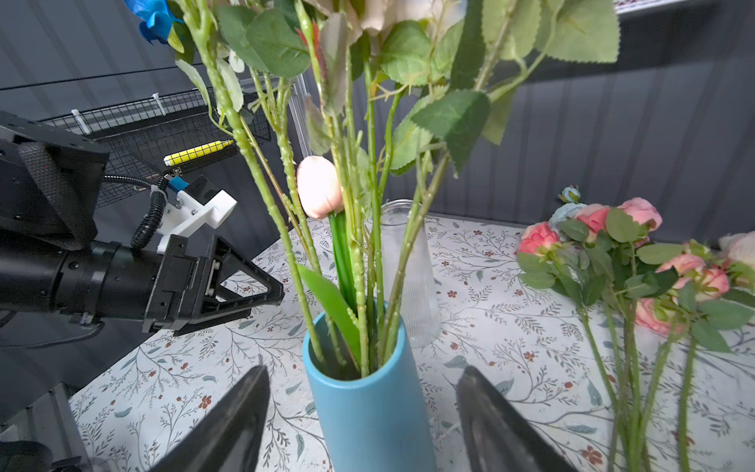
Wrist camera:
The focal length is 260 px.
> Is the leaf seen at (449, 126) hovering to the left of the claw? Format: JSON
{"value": false}
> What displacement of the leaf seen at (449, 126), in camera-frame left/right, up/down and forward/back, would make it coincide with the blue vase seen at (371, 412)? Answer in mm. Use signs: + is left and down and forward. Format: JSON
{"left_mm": 27, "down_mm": 138, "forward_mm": 60}
